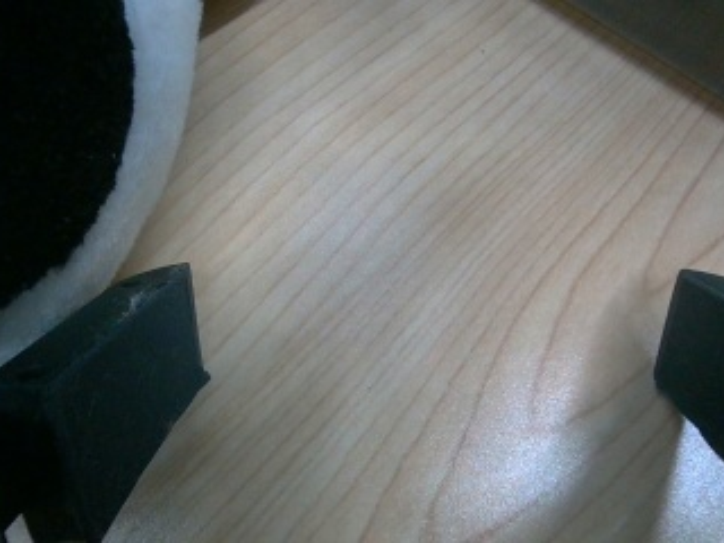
How far apart are pixel (311, 304) and pixel (591, 145) in real space, point to point?
7.9 centimeters
What's the camera's distance to pixel (666, 426)?
9.0 centimeters
What depth does the camera see pixel (19, 292) at?
8.5 centimeters
how far apart pixel (666, 426) and pixel (338, 173)
8.7 centimeters
Estimate the distance between the camera and pixel (528, 338).
9.9 centimeters
What distance is there between pixel (528, 338) and pixel (19, 292)?
9.4 centimeters
Estimate how far from the lens pixel (338, 173) is.
11.8 centimeters
Under 20 centimeters from the camera, pixel (311, 304)? True or false?
true
